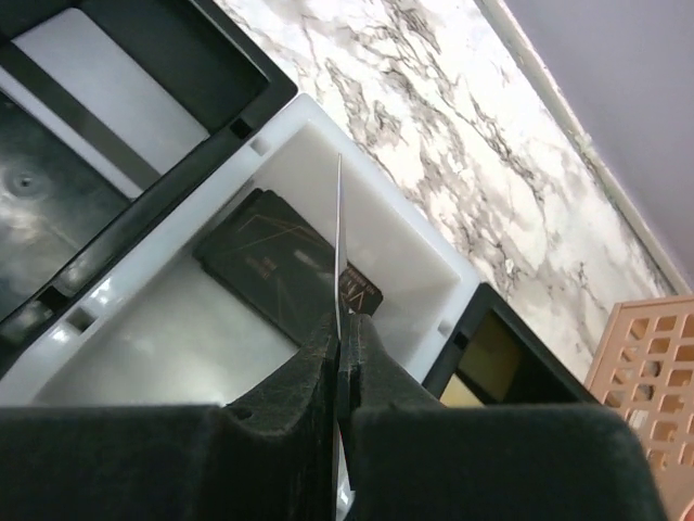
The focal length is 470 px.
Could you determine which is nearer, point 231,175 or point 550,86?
point 231,175

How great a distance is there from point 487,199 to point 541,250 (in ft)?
0.208

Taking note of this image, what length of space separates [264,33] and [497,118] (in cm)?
19.0

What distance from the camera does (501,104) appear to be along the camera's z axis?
37.5 centimetres

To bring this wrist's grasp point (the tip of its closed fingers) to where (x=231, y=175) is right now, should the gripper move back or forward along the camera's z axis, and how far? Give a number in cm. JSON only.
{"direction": "forward", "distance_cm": 3.0}

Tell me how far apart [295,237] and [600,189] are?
30.4 cm

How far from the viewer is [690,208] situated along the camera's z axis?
1.350 feet

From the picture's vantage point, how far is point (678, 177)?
40.2 centimetres

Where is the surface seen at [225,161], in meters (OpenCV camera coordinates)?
(-0.046, -0.037, 0.180)

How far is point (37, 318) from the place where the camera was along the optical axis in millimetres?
144

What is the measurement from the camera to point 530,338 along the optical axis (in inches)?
9.48

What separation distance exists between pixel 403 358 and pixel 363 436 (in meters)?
0.179

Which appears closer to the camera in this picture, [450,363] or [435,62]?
[450,363]

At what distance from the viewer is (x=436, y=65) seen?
35.0cm

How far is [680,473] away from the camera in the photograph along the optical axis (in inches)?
10.02

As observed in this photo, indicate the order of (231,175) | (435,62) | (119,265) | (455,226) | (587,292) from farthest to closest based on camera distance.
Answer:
(587,292) > (435,62) > (455,226) > (231,175) > (119,265)

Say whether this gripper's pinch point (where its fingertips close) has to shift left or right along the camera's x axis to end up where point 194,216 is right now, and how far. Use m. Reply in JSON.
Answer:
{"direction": "left", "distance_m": 0.054}

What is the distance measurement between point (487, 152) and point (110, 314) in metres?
0.292

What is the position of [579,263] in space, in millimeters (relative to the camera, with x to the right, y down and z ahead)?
(192, 2, 379)

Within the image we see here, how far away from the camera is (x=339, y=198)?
215mm

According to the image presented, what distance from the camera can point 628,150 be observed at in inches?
16.42

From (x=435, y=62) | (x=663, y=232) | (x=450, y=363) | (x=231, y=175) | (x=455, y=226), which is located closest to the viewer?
(x=231, y=175)

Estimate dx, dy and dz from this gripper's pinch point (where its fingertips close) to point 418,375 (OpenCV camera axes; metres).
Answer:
(0.031, 0.030, 0.050)

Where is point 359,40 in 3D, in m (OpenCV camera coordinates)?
(0.009, -0.150, 0.321)

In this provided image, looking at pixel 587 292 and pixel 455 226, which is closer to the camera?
pixel 455 226

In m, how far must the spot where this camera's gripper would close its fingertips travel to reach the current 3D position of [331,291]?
0.112

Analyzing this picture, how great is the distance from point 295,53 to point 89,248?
195 mm
